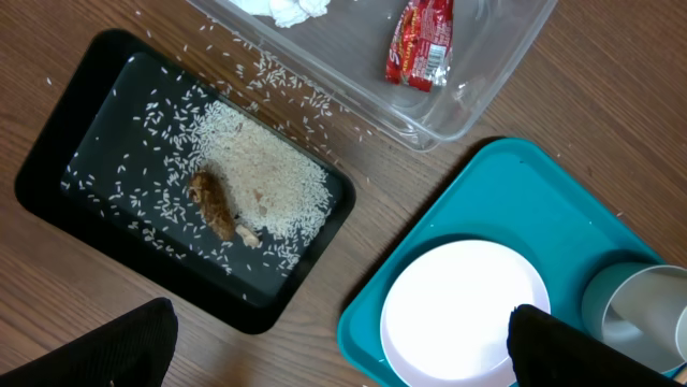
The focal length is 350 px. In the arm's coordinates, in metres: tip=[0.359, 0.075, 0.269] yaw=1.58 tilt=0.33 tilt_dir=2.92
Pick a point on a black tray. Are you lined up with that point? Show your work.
Black tray: at (91, 129)
Where the gripper would land: (323, 191)
Gap right in the picture ~ -0.229 m
Gap up in the picture ~ 0.060 m
Picture right, in the arm's axes = (cos(yaw), sin(yaw)) = (cos(1.58), sin(1.58)) = (-0.009, 1.000)
Picture up, in the arm's axes = (-sin(yaw), cos(yaw)) = (-1.000, -0.009)
Move = gap right * picture right + gap up * picture up = -0.229 * (-0.009, 1.000) + 0.060 * (-1.000, -0.009) = (-0.058, -0.230) m
New position = tip + move = (0.359, 0.075) + (-0.058, -0.230) = (0.301, -0.155) m
Distance to move = sqrt((-0.058)**2 + (-0.230)**2) = 0.237 m
Lined up (within 0.02 m)? 0.237 >= 0.02, so no
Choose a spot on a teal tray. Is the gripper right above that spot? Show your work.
Teal tray: at (513, 203)
Where the gripper would land: (323, 191)
Gap right in the picture ~ 0.208 m
Gap up in the picture ~ -0.012 m
Picture right, in the arm's axes = (cos(yaw), sin(yaw)) = (cos(1.58), sin(1.58)) = (-0.009, 1.000)
Picture up, in the arm's axes = (-sin(yaw), cos(yaw)) = (-1.000, -0.009)
Move = gap right * picture right + gap up * picture up = 0.208 * (-0.009, 1.000) + (-0.012) * (-1.000, -0.009) = (0.010, 0.208) m
New position = tip + move = (0.359, 0.075) + (0.010, 0.208) = (0.369, 0.283) m
Distance to move = sqrt(0.010**2 + 0.208**2) = 0.208 m
Lined up (within 0.02 m)? 0.208 >= 0.02, so no
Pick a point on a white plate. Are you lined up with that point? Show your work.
White plate: at (456, 294)
Where the gripper would land: (323, 191)
Gap right in the picture ~ 0.149 m
Gap up in the picture ~ -0.113 m
Picture right, in the arm's axes = (cos(yaw), sin(yaw)) = (cos(1.58), sin(1.58)) = (-0.009, 1.000)
Picture up, in the arm's axes = (-sin(yaw), cos(yaw)) = (-1.000, -0.009)
Move = gap right * picture right + gap up * picture up = 0.149 * (-0.009, 1.000) + (-0.113) * (-1.000, -0.009) = (0.112, 0.150) m
New position = tip + move = (0.359, 0.075) + (0.112, 0.150) = (0.471, 0.225) m
Distance to move = sqrt(0.112**2 + 0.150**2) = 0.187 m
Lined up (within 0.02 m)? 0.187 >= 0.02, so no
